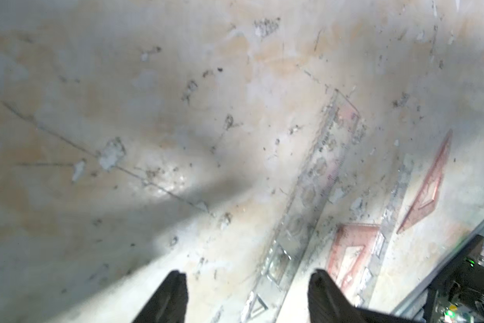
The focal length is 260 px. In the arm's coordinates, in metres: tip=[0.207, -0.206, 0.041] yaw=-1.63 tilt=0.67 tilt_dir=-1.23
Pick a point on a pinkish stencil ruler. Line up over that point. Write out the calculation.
Pinkish stencil ruler: at (319, 174)
Going straight down, the gripper lands at: (210, 238)
Error right in the image: about 0.073 m
Error up in the image: about 0.013 m
Image right, in the arm's axes = (cos(yaw), sin(yaw)) = (cos(-1.63), sin(-1.63)) = (-0.059, -0.998)
Image up, in the arm's axes = (-sin(yaw), cos(yaw)) = (0.998, -0.059)
Move = error right * image right + error up * image up = 0.073 * (-0.059, -0.998) + 0.013 * (0.998, -0.059) = (0.009, -0.074) m
Target = tip + move = (0.207, -0.206) + (0.009, -0.074) = (0.216, -0.280) m
Length of the move = sqrt(0.009^2 + (-0.074)^2) = 0.075 m
Lined up to begin with (within 0.02 m)? 0.075 >= 0.02, so no
